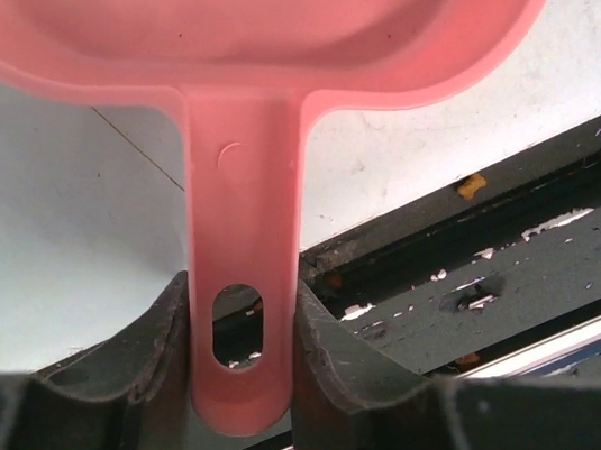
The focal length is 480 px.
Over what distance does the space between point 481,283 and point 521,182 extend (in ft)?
0.120

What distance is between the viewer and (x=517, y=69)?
0.150 meters

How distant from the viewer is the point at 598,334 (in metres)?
0.193

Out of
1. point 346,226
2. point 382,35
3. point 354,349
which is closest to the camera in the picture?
point 354,349

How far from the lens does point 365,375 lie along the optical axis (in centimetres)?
7.9

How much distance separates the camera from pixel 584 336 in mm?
192

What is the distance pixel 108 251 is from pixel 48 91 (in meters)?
0.061

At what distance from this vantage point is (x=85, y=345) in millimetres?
153

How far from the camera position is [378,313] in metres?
0.170

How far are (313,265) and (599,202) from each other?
3.85 inches

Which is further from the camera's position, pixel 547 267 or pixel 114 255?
pixel 547 267

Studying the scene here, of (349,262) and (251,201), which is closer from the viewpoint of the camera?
(251,201)

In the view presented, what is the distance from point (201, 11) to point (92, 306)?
0.311 feet

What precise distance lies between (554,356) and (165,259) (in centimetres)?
15.1

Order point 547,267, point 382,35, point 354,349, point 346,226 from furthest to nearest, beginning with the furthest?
point 547,267 → point 346,226 → point 382,35 → point 354,349

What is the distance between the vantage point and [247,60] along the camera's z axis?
12.8 centimetres

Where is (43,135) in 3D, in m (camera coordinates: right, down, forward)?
(-0.071, -0.025, 0.127)

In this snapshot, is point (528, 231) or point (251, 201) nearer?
point (251, 201)

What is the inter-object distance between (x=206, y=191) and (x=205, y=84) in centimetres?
2.3

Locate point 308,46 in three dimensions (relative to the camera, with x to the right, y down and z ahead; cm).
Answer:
(0.2, -4.8, 13.0)

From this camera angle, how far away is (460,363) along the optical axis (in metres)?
0.190

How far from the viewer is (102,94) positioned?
0.321 feet

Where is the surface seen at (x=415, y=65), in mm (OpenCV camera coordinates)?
(28, -40, 124)
